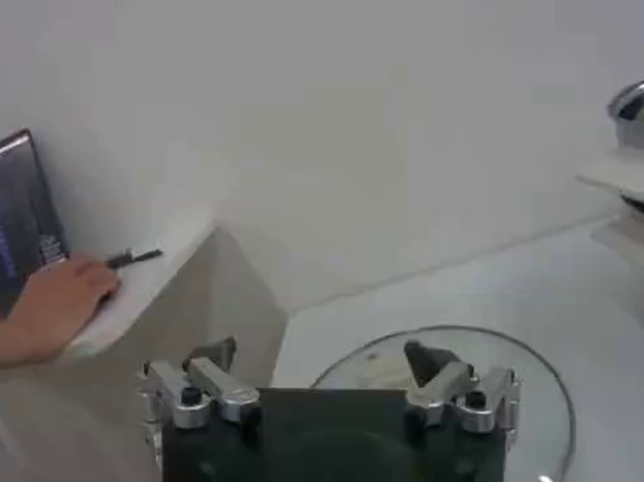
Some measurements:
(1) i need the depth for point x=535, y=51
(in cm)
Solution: 59.7 centimeters
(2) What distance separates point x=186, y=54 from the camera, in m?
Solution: 0.641 meters
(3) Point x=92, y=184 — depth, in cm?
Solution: 72.8 centimeters
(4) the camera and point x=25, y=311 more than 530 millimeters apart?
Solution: nope
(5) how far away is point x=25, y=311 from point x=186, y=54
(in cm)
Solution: 42.6 centimeters
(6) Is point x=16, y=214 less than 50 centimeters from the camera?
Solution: nope
